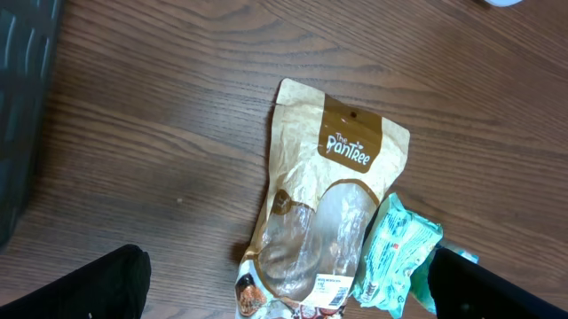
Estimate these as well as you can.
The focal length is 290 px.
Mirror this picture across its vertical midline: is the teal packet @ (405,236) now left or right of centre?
left
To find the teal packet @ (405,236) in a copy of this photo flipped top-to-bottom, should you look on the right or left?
right
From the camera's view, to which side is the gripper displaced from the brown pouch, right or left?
left
